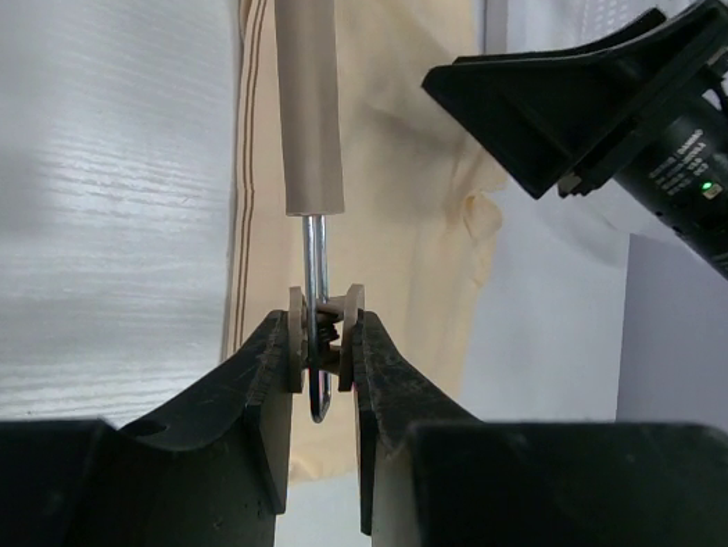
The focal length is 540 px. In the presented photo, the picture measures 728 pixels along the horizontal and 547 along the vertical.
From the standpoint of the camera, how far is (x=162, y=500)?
0.038 metres

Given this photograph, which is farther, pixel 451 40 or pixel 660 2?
pixel 660 2

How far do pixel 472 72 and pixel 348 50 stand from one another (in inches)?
3.42

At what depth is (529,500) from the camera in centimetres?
3.2

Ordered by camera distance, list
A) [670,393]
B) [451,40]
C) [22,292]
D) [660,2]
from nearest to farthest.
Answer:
[22,292] → [451,40] → [660,2] → [670,393]

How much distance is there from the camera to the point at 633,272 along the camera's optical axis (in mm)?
791

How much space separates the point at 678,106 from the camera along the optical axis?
0.752 feet

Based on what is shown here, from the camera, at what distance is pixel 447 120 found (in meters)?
0.385

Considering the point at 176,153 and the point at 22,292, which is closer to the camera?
the point at 22,292

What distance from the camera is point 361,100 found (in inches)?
12.33

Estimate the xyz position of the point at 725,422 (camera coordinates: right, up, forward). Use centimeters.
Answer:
(47.2, -19.4, 72.1)

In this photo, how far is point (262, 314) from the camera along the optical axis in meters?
0.267

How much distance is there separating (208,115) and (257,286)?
82 millimetres

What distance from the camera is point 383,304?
336 mm

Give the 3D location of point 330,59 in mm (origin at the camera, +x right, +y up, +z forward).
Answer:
(-8, 51, 128)

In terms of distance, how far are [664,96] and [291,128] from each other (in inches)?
6.76

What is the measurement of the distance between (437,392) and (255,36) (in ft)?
0.718

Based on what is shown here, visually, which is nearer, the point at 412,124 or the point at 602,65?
the point at 602,65

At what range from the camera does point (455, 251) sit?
397 millimetres

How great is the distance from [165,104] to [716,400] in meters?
0.783

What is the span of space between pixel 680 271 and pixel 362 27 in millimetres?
641

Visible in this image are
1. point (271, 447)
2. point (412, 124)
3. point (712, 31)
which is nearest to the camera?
point (271, 447)

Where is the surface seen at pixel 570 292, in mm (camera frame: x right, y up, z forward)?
(224, -20, 596)
